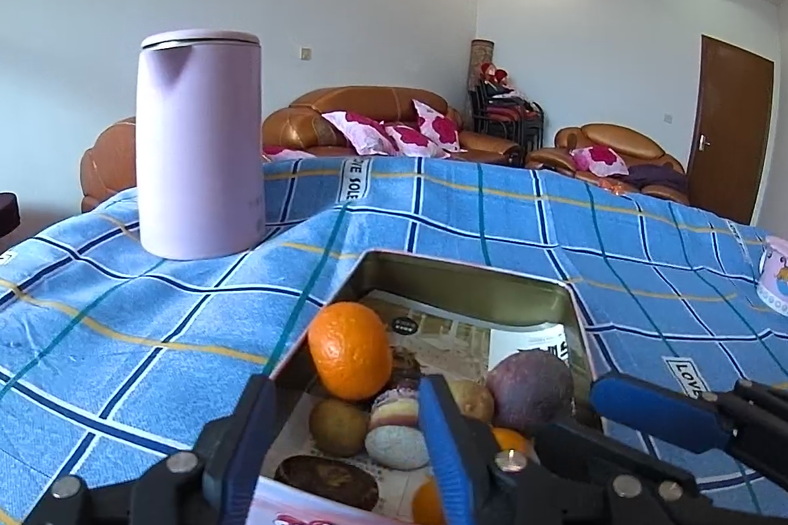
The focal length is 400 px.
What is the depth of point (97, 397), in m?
0.20
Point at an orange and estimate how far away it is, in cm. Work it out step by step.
Position in the image: (349, 349)
Opposite edges: (336, 303), (367, 400)
Apparent span = sqrt((367 - 336)**2 + (400 - 303)**2) = 102 px
Real span ~ 4.8 cm
Distance from the camera = focal length * real span / apparent span = 400 * 4.8 / 102 = 18.8 cm
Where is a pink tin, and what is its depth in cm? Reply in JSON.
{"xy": [461, 269], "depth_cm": 27.4}
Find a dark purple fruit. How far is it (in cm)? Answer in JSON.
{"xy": [530, 389], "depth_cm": 16.9}
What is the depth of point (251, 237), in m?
0.40
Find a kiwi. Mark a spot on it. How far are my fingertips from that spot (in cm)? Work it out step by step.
Where the fingertips would meet: at (344, 388), depth ~ 13.1 cm
Kiwi: at (338, 427), depth ~ 17.6 cm
Forward = object depth - fingertip depth = 17.6 - 13.1 = 4.5 cm
Right of the fingertips ~ -0.3 cm
Down from the fingertips ~ 3.1 cm
Total distance = sqrt(forward**2 + right**2 + down**2) = sqrt(4.5**2 + (-0.3)**2 + 3.1**2) = 5.5 cm
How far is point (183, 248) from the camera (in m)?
0.36
